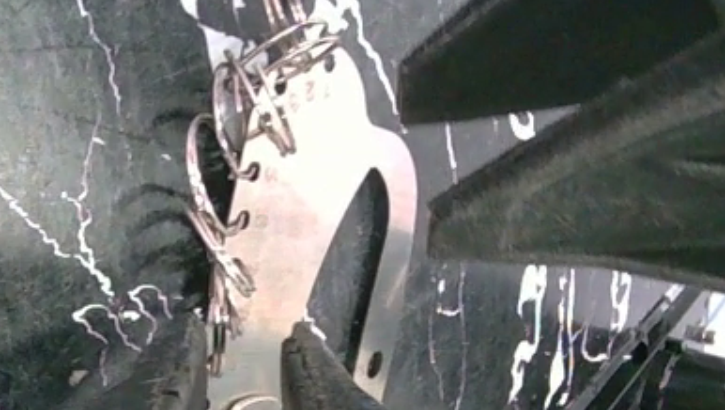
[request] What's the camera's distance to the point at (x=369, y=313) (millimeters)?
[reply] 222 mm
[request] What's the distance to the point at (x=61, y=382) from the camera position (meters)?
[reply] 0.140 m
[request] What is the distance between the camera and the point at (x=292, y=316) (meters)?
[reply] 0.189 m
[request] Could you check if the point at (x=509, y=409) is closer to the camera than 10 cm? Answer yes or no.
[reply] no
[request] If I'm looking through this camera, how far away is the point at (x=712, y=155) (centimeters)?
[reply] 12.1 cm
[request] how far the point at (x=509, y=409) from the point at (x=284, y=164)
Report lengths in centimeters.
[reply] 18.2 cm
